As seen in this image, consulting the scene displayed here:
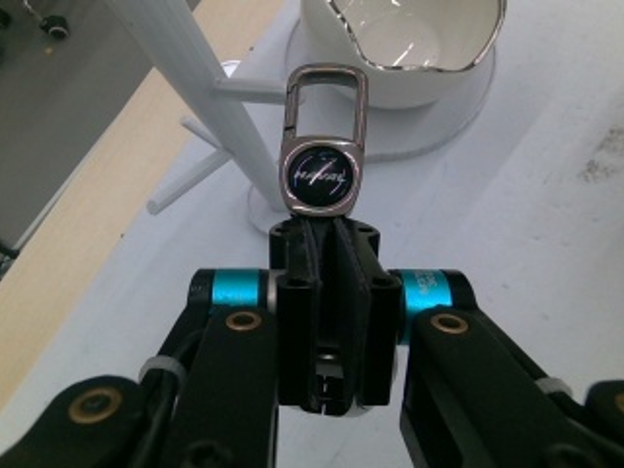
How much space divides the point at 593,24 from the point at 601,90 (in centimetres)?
5.7

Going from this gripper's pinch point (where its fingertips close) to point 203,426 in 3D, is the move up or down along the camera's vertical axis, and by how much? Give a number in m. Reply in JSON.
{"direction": "down", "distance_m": 0.016}

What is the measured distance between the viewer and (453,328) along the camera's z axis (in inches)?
3.01

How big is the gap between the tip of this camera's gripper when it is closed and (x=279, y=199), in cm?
19.1

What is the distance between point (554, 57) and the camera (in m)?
0.346

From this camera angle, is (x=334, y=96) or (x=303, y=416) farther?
(x=334, y=96)

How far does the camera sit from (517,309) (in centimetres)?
31.1

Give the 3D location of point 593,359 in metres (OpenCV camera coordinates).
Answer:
(0.190, 0.085, 0.300)

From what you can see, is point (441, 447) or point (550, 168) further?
point (550, 168)

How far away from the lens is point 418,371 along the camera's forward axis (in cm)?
7.4

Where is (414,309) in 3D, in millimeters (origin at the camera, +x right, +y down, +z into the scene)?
(20, 15, 87)

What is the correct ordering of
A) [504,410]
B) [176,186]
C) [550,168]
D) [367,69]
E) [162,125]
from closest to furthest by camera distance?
[504,410] → [176,186] → [367,69] → [550,168] → [162,125]

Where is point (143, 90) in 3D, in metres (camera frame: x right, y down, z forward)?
(-0.164, -0.139, 0.399)

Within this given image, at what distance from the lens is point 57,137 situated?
3.754ft

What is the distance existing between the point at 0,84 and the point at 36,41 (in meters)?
0.168

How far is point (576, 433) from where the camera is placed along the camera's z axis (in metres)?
0.053

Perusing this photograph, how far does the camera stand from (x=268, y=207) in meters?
0.327

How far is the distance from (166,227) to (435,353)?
1.031ft

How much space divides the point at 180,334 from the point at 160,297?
0.920 ft

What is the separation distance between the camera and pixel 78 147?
44.52 inches

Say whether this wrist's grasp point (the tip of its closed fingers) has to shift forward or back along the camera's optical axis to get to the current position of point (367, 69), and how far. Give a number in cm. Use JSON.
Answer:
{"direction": "forward", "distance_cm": 15.0}

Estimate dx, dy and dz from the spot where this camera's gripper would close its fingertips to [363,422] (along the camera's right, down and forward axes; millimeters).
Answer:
(36, 127, 191)

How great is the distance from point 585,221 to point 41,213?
4.015 feet

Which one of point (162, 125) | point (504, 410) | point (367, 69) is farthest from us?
point (162, 125)

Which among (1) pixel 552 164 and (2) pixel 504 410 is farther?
(1) pixel 552 164

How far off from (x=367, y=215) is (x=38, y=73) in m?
1.304

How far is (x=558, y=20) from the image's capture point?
0.352 meters
